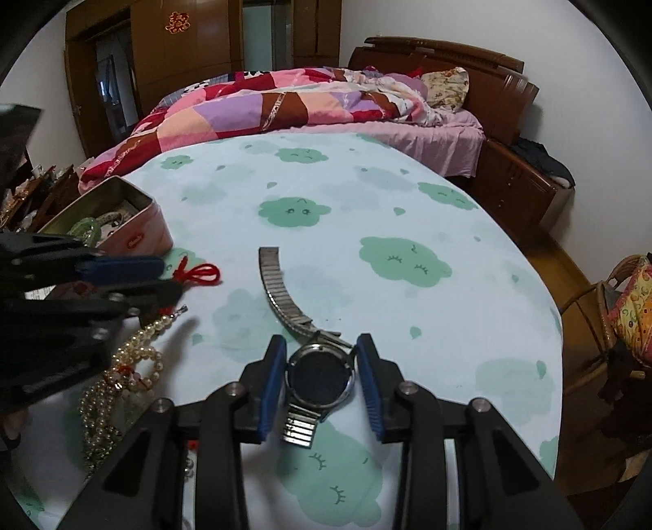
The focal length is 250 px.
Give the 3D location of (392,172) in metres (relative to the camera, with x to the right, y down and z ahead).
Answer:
(0.085, -0.121, 0.260)

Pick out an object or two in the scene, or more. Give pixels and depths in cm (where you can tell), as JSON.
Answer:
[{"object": "pearl necklace", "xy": [139, 355]}, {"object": "patchwork quilt", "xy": [265, 110], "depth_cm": 73.7}, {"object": "round table", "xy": [367, 203], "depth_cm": 22.1}, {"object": "silver watch", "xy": [320, 377], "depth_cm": 11.3}]

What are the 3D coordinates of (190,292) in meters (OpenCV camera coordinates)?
(-0.091, 0.010, 0.161)

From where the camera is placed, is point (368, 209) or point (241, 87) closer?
point (368, 209)

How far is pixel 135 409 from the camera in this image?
3.95 inches

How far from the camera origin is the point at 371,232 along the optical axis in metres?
0.197

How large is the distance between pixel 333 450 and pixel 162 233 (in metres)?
0.199

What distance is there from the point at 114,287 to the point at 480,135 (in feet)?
5.221

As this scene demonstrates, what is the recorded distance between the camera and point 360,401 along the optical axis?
0.115m

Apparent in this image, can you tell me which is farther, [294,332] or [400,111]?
[400,111]

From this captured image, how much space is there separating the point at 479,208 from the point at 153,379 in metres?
0.325

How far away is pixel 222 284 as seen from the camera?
0.166m

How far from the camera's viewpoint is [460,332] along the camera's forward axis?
0.445 ft

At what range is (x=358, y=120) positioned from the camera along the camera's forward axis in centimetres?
87.8

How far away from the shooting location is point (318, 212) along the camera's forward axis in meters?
0.214

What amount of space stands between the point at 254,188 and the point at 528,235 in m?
1.406

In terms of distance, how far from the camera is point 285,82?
0.907 metres

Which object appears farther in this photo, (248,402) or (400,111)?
(400,111)
